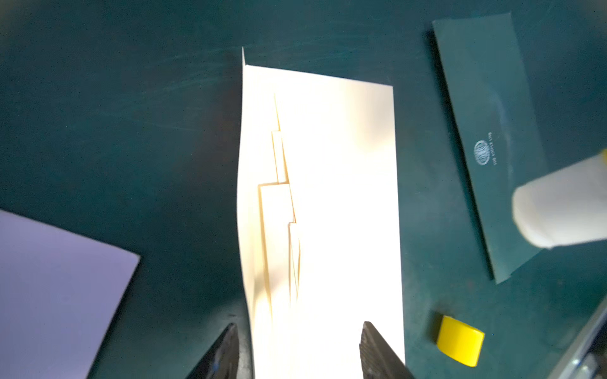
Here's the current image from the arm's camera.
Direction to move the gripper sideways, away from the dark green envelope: left.
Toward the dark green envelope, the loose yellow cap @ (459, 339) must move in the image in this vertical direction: up.
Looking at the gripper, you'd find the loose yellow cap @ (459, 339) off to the right in this shot.
